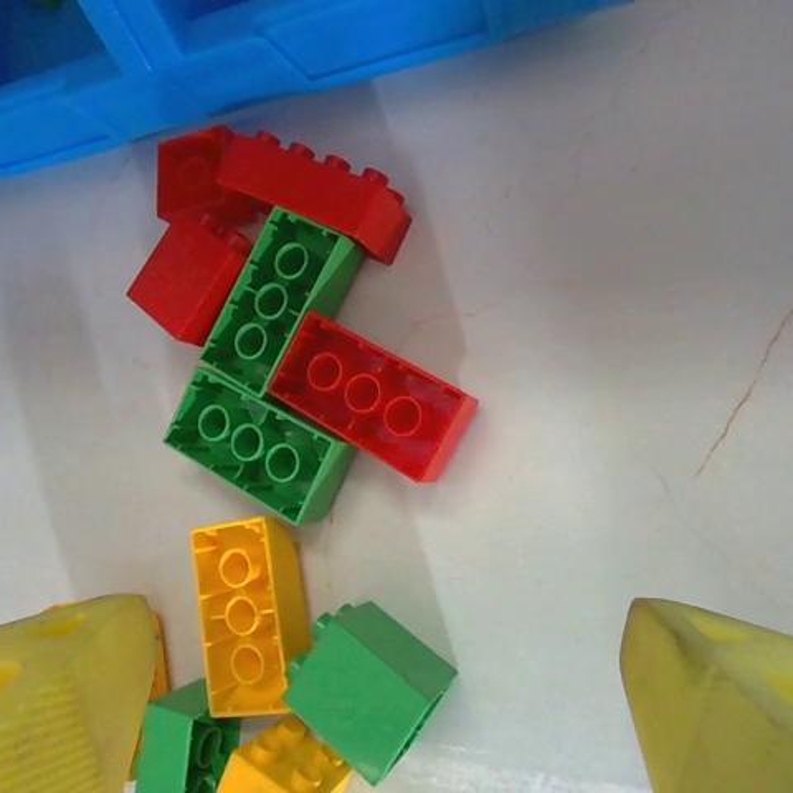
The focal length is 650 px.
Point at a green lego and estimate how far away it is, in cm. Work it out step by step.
Pixel: (370, 681)
Edges: (320, 736), (405, 631)
Span in the image = √((405 − 320)² + (736 − 631)²) = 135 px
Actual span ≈ 4.1 cm
Distance from the camera = focal length × actual span ÷ span in the image = 650 × 4.1 ÷ 135 = 19.7 cm
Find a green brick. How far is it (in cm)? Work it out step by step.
Pixel: (263, 450)
Edges: (179, 408), (336, 492)
Span in the image = √((336 − 179)² + (492 − 408)²) = 178 px
Actual span ≈ 6.7 cm
Distance from the camera = focal length × actual span ÷ span in the image = 650 × 6.7 ÷ 178 = 24.5 cm
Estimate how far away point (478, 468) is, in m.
0.218
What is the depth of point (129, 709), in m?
0.087
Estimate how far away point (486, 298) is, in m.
0.223
